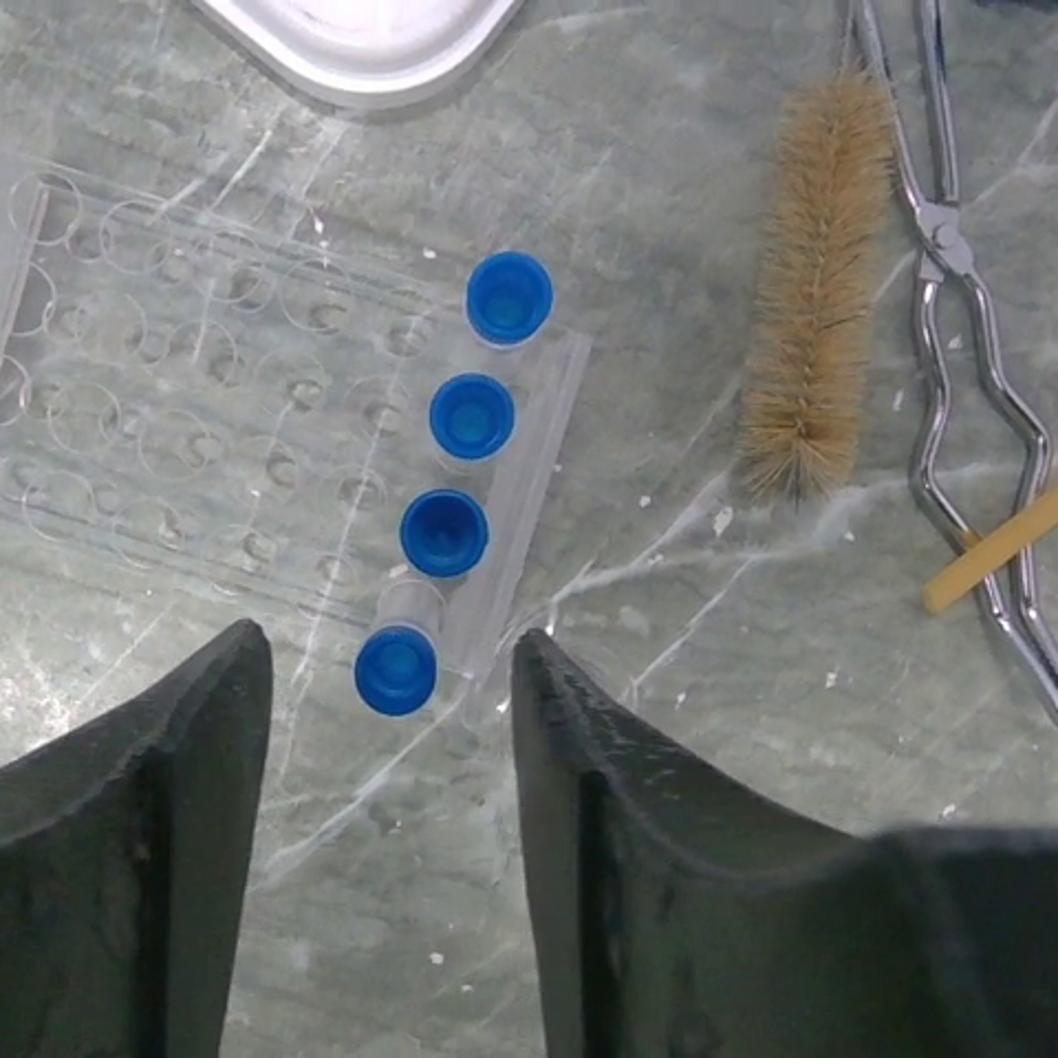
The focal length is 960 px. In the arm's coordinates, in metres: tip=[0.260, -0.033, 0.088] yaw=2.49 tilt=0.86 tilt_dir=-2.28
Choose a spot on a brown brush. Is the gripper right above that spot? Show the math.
Brown brush: pixel (816, 289)
Going straight down, the gripper lands at: (382, 596)
Gap right in the image ≈ 0.094 m
Gap up in the image ≈ 0.071 m
Image right, in the arm's axes = (cos(yaw), sin(yaw)) = (cos(2.49), sin(2.49)) = (-0.795, 0.606)
Image up, in the arm's axes = (-sin(yaw), cos(yaw)) = (-0.606, -0.795)
Move = gap right · image right + gap up · image up = 0.094 · (-0.795, 0.606) + 0.071 · (-0.606, -0.795) = (-0.118, 0.001) m
New position = tip + move = (0.260, -0.033) + (-0.118, 0.001) = (0.142, -0.032) m
Length of the move = √((-0.118)² + 0.001²) = 0.118 m
Lined up (within 0.02 m)? 0.118 ≥ 0.02, so no
